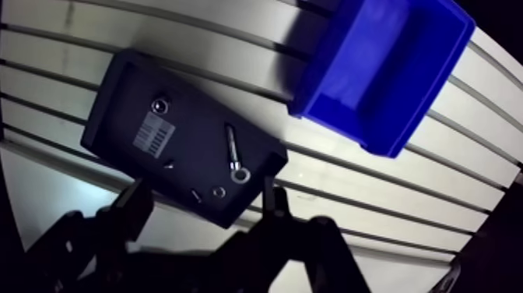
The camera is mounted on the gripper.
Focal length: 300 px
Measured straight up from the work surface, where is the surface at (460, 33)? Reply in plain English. Its height is 2.7 inches.
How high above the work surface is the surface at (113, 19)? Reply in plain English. Its height is 0.0 inches.
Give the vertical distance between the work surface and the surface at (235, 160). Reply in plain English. It's 0.7 inches up.
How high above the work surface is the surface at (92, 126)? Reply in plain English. Its height is 1.2 inches.
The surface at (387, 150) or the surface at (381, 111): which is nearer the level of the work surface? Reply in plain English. The surface at (381, 111) is lower.
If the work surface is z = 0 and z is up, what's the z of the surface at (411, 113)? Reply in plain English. It's 2.6 inches up.
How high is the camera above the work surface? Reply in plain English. The camera is at 11.7 inches.
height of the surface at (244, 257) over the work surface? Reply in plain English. Its height is 9.1 inches.
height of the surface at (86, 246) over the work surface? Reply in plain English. Its height is 8.5 inches.
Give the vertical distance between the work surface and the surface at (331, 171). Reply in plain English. Its height is 0.0 inches.
